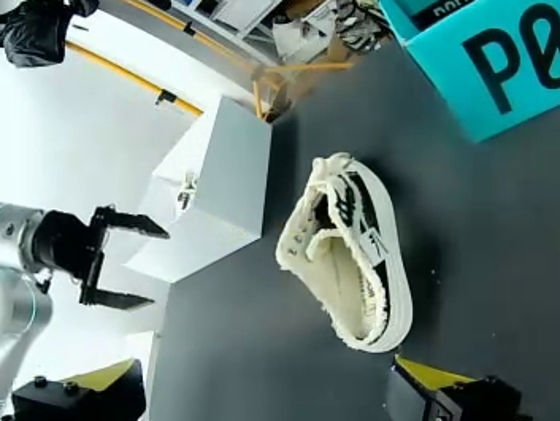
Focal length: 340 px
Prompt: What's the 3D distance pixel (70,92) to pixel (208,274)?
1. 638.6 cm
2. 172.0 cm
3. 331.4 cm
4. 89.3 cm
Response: 2

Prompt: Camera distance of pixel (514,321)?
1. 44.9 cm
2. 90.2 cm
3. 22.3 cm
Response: 3

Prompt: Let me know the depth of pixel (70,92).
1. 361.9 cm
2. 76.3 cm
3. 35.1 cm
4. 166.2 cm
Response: 4

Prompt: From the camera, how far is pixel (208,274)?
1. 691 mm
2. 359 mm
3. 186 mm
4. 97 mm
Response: 1

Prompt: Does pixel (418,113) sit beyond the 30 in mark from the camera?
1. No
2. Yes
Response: 1

